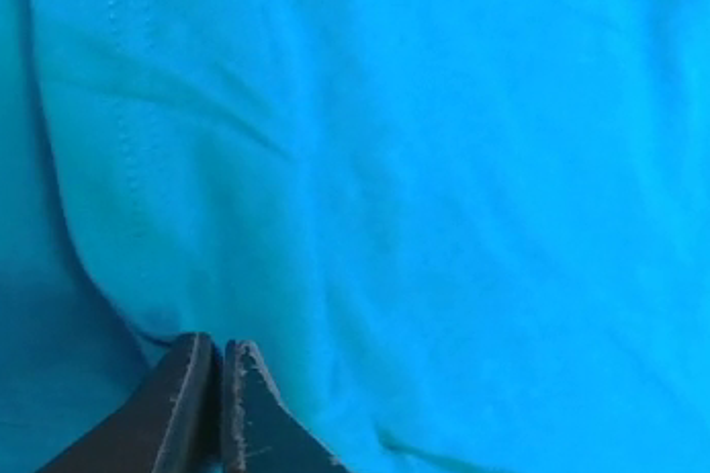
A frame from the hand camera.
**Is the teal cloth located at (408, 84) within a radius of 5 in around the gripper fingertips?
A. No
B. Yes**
B. Yes

